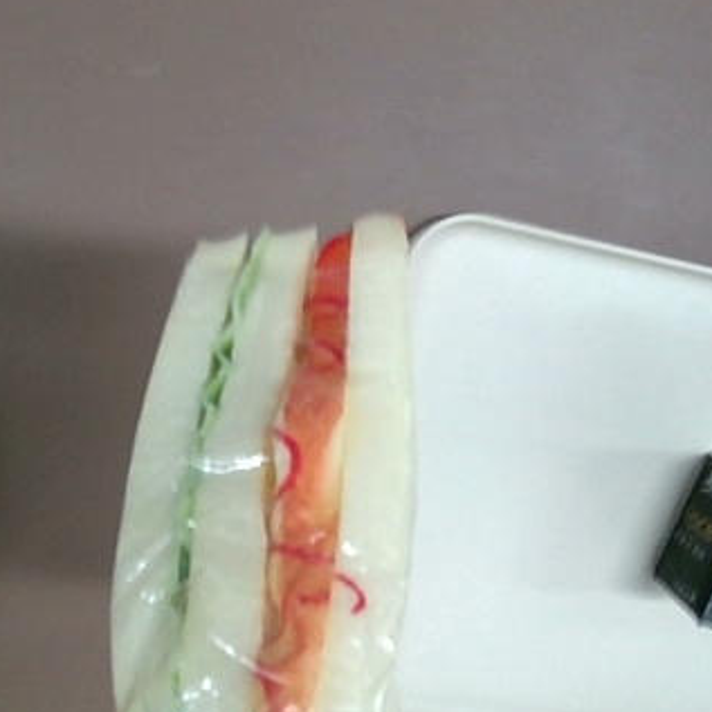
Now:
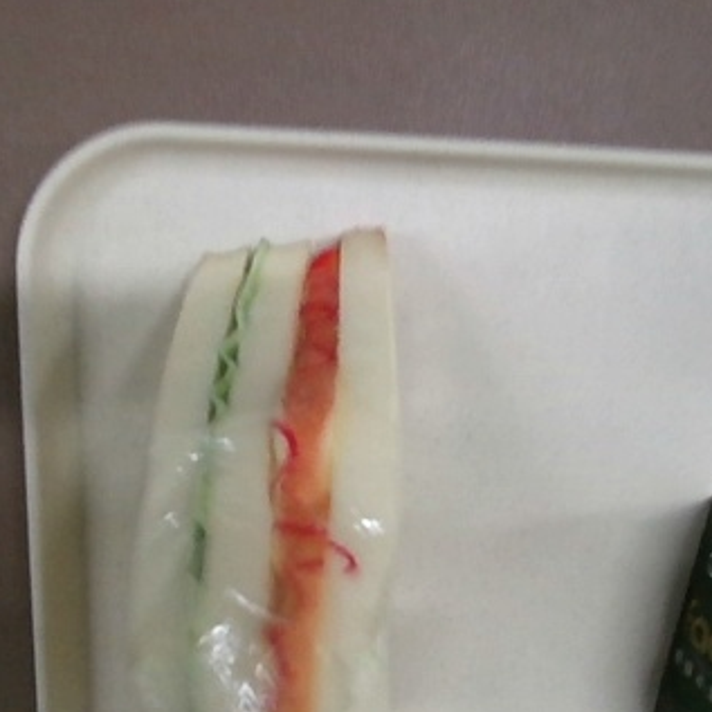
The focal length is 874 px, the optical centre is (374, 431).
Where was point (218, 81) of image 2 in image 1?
[506, 193]
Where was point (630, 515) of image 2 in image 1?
[664, 455]
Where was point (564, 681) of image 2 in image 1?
[611, 541]
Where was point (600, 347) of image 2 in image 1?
[667, 362]
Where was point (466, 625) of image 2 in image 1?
[566, 500]
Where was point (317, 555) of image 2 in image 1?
moved
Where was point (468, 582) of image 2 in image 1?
[572, 477]
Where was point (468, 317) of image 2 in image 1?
[603, 335]
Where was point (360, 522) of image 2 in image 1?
moved
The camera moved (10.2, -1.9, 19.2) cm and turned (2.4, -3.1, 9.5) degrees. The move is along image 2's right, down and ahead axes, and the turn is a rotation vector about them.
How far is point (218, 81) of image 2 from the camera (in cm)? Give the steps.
In image 1: (506, 193)
Lens distortion: small
With the camera's turn undone = (506, 193) rotated by (-2.4, 3.1, -9.5) degrees = (515, 208)
Parallax in x = 515 − 218 = 297 px
Pixels from centre = 515 − 374 = 141 px
Depth = (focal length × move right − pixels from centre × move ahead) / parallax = (874 × 10.2 − 141 × 19.2) / 297 = (8914.8 − 2707.2) / 297 = 6207.6 / 297 = 20.9 cm
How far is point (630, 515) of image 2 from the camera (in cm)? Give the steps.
In image 1: (664, 455)
Lens distortion: small
With the camera's turn undone = (664, 455) rotated by (-2.4, 3.1, -9.5) degrees = (721, 439)
Parallax in x = 721 − 630 = 91 px
Pixels from centre = 721 − 374 = 347 px
Depth = (focal length × move right − pixels from centre × move ahead) / parallax = (874 × 10.2 − 347 × 19.2) / 91 = (8914.8 − 6662.4) / 91 = 2252.4 / 91 = 24.8 cm
